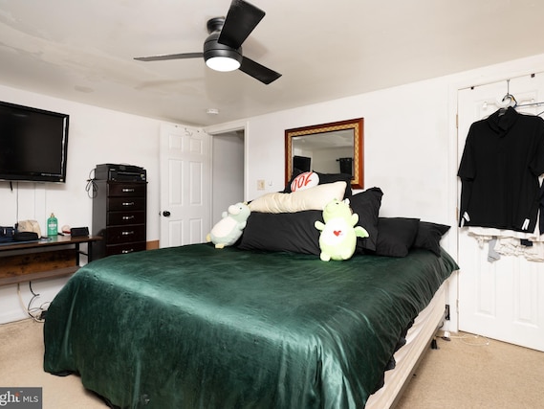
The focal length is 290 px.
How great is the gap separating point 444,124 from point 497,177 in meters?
0.64

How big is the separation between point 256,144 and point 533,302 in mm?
3300

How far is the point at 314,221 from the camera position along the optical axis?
2189 mm

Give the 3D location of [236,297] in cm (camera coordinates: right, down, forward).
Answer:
(-15, 39, 122)

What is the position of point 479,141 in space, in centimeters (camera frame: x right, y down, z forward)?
(174, -53, 238)

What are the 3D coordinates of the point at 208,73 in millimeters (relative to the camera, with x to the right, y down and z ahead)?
(-561, -1171, 2633)

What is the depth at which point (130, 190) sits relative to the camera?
138 inches

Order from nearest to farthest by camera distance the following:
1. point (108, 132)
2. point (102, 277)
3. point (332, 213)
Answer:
point (102, 277) < point (332, 213) < point (108, 132)

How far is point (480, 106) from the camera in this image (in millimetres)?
2438

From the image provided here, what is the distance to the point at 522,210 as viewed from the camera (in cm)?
217

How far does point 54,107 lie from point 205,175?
1.95m

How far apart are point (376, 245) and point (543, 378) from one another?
1.35 meters

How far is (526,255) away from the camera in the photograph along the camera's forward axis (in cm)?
225

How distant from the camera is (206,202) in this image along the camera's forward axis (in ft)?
15.1

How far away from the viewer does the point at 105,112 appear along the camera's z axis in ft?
12.1

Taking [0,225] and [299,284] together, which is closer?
[299,284]

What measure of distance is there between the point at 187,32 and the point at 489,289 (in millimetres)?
3101

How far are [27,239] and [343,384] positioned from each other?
315cm

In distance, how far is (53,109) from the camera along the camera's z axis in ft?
10.8

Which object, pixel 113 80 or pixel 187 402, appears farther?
pixel 113 80

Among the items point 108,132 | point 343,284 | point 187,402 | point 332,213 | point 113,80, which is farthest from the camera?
point 108,132

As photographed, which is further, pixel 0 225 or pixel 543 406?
pixel 0 225

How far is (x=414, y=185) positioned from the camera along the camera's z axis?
2.75 metres
